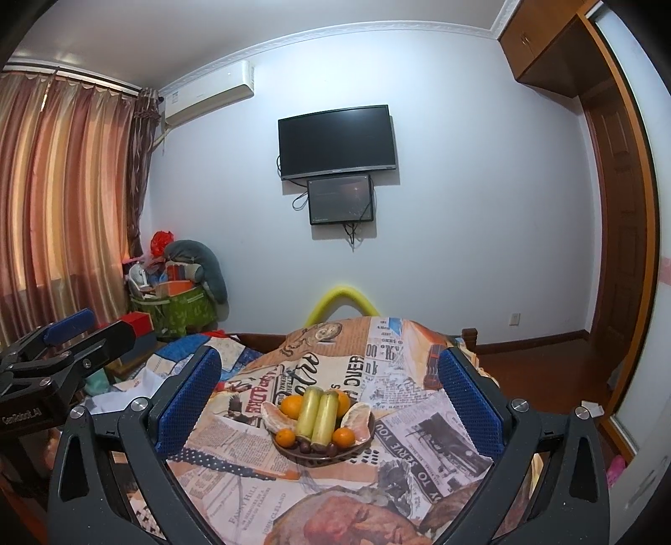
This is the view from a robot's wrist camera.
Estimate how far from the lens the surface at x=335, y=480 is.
12.0 inches
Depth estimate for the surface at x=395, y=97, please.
54.0 inches
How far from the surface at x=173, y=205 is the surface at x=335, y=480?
87.1 inches
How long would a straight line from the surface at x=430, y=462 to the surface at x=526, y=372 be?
60.1 inches
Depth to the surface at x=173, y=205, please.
72.5 inches
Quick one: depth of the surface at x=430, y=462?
12.6 inches
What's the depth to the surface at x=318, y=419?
15.6 inches
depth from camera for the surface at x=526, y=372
49.7 inches
